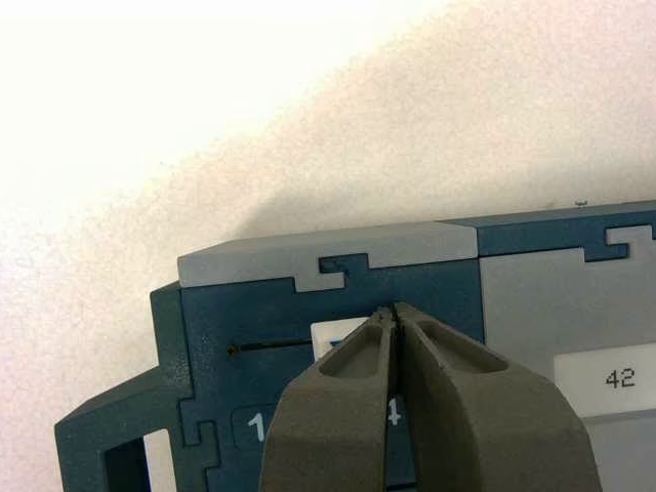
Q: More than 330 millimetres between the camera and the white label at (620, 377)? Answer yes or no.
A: No
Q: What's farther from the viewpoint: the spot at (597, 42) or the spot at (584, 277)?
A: The spot at (597, 42)
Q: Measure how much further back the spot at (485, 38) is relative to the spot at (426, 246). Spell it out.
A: Seventy-eight millimetres
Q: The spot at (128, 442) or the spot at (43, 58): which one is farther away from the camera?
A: The spot at (43, 58)
